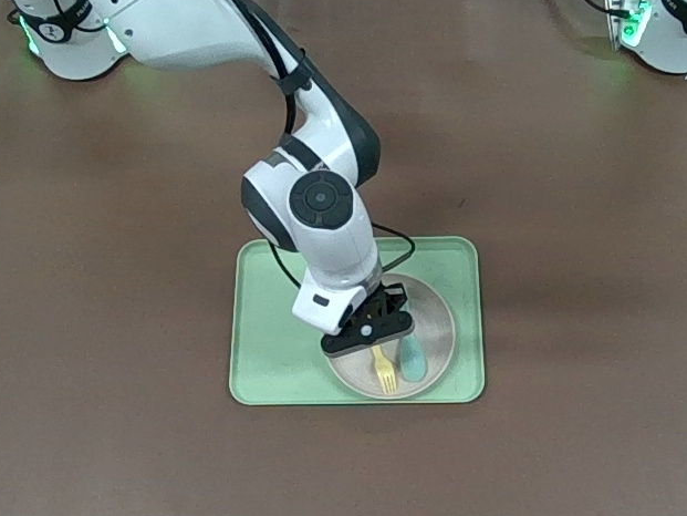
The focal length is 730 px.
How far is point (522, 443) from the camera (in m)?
1.062
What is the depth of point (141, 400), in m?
1.098
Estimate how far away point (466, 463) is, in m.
1.053
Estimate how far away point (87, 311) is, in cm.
114.8
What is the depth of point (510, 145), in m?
1.240
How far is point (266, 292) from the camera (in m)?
1.153
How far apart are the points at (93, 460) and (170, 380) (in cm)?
15.7
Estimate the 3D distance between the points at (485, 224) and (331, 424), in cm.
40.7
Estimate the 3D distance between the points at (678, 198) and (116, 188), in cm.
93.7
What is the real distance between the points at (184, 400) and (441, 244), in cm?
46.8
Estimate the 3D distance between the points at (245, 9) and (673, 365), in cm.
78.6
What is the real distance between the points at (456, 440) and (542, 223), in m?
0.384
